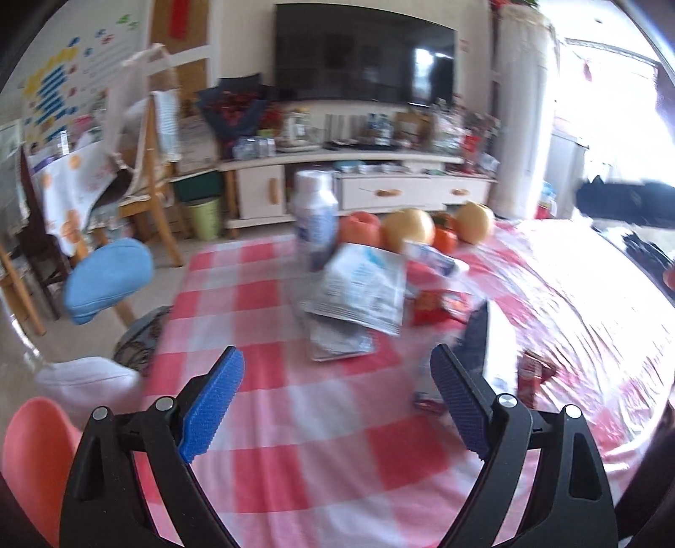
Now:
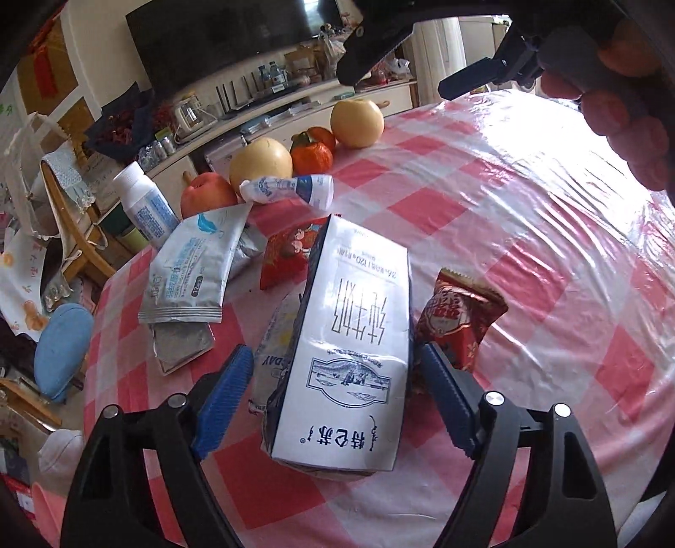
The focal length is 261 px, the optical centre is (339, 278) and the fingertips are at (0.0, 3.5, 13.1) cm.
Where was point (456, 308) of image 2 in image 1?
[534, 367]
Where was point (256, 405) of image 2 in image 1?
[429, 396]
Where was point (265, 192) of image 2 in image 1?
[422, 255]
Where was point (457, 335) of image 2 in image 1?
[532, 381]
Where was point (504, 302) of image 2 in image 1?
[556, 371]
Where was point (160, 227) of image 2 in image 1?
[320, 236]
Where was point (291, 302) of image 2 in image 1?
[446, 341]
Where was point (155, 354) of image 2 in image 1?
[314, 340]
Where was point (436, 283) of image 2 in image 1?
[524, 354]
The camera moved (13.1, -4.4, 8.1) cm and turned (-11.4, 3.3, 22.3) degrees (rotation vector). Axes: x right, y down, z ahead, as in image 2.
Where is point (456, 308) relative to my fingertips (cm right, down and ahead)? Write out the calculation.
Match in image 1: (534, 367)
Lens distortion: large, but it mostly cancels out here
Corrected for the turn = (534, 367) rotated by (11.4, -3.3, -22.3) degrees = (517, 239)
Parallax in y = 239 - 308 = -69 px
Pixels from centre = 239 - 278 = -39 px
Depth = (focal length * move down - pixels from centre * move ahead) / parallax = (261 * (-4.4) - (-39) * 8.1) / (-69) = (-1148.4 - (-315.9)) / (-69) = -832.5 / (-69) = 12.1 cm
Right of the camera ~ 5.9 cm
Down from the camera ~ 1.5 cm
Offset = (right, down, depth) - fingertips = (5.9, 1.5, 12.1) - (0.0, 3.5, 13.1) = (5.9, -2.0, -1.0) cm
Between the fingers? no
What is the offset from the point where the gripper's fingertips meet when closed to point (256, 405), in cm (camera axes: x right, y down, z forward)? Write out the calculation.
Match in image 1: (429, 396)
Lens distortion: too large to triangulate
Depth ~ 12.4 cm
Right of the camera ~ -4.5 cm
Down from the camera ~ 6.9 cm
Offset = (right, down, depth) - fingertips = (-4.5, 6.9, 12.4) - (0.0, 3.5, 13.1) = (-4.5, 3.4, -0.7) cm
Between the fingers? no
